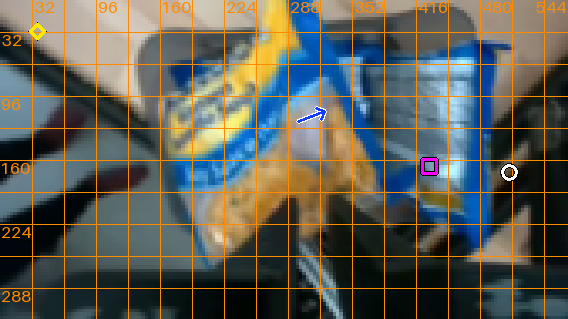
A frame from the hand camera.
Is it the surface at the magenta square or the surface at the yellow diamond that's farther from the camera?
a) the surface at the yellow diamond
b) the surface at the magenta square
a

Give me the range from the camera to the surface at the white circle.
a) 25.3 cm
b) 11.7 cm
a

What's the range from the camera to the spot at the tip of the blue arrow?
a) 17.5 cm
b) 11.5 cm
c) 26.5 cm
b

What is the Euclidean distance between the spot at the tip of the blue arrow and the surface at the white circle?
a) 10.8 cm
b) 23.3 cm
b

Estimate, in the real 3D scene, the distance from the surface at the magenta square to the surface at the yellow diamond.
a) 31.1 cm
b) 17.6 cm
a

